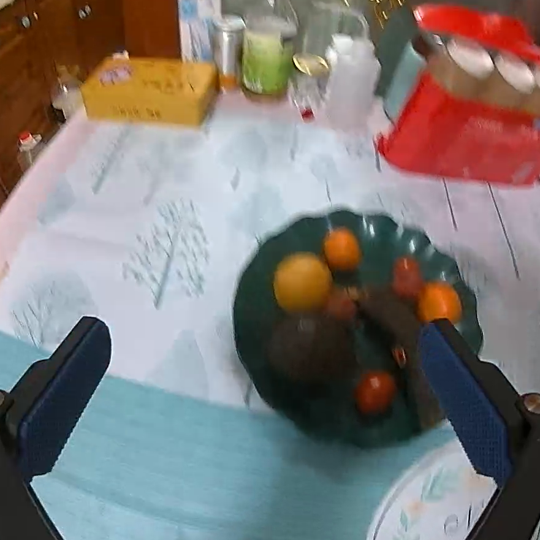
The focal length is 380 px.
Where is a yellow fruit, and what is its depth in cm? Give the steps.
Location: (301, 282)
Opposite edges: (273, 283), (332, 283)
Apparent span = 332 − 273 = 59 px
Real span ≈ 5.0 cm
Distance from the camera = focal length × real span / apparent span = 380 × 5.0 / 59 = 32.2 cm
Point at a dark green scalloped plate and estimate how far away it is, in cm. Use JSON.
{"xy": [328, 415], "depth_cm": 27.4}
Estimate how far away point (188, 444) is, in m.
0.258
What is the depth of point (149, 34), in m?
0.577
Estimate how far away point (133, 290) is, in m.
0.340
